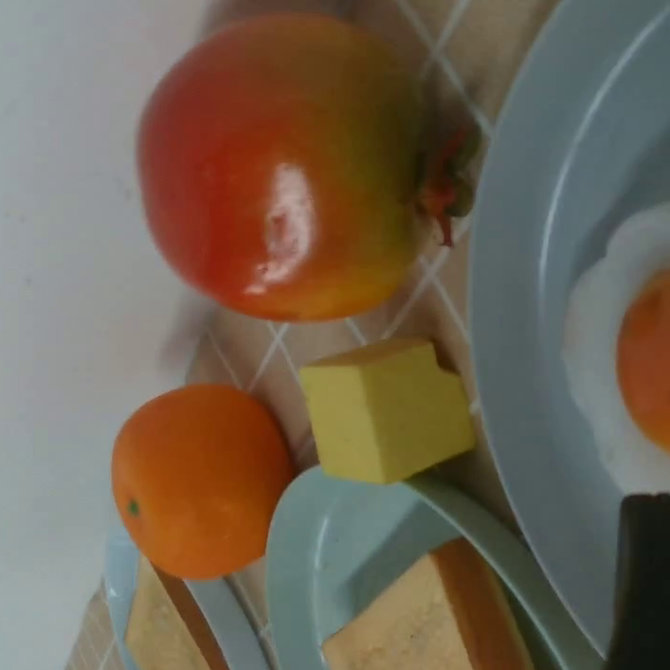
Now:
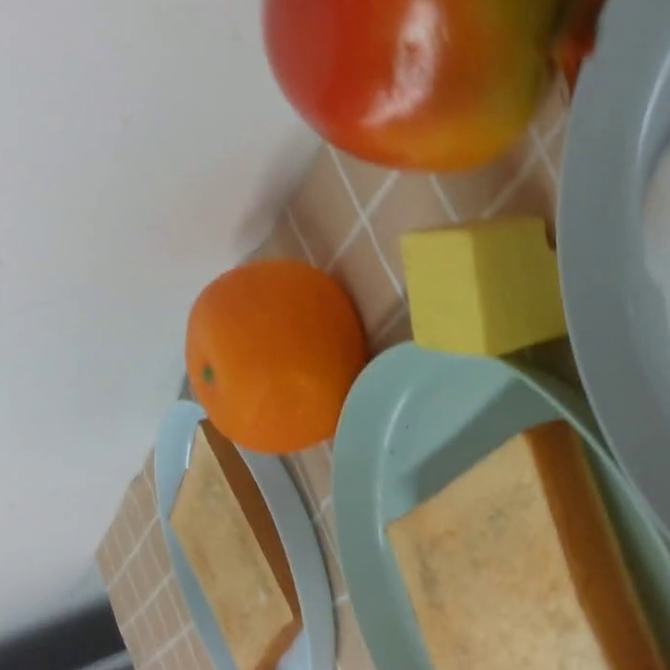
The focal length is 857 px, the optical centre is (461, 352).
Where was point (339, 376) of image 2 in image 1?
[266, 498]
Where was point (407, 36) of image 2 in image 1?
[274, 213]
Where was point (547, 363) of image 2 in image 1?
[455, 479]
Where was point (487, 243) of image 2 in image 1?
[375, 374]
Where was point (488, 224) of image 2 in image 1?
[379, 352]
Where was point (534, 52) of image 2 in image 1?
[396, 207]
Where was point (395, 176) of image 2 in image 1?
hidden
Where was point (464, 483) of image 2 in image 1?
[385, 603]
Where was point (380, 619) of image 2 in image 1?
out of view
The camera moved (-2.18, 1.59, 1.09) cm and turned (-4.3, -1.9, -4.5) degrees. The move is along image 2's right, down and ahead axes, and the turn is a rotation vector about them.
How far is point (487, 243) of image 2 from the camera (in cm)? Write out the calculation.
Match in image 1: (375, 374)
Lens distortion: small
Corrected for the turn = (375, 374) rotated by (4.3, 1.9, 4.5) degrees = (405, 304)
Parallax in x = 405 - 487 = -82 px
Pixels from centre = 405 - 461 = -56 px
Depth = (focal length * move right - pixels from centre * move ahead) / parallax = (857 * (-2.18) - (-56) * 1.09) / (-82) = (-1868.26 - (-61.04)) / (-82) = -1807.22 / (-82) = 22.0 cm
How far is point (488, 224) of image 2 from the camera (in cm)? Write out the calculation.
Match in image 1: (379, 352)
Lens distortion: small
Corrected for the turn = (379, 352) rotated by (4.3, 1.9, 4.5) degrees = (410, 282)
Parallax in x = 410 - 488 = -78 px
Pixels from centre = 410 - 461 = -51 px
Depth = (focal length * move right - pixels from centre * move ahead) / parallax = (857 * (-2.18) - (-51) * 1.09) / (-78) = (-1868.26 - (-55.59)) / (-78) = -1812.67 / (-78) = 23.2 cm
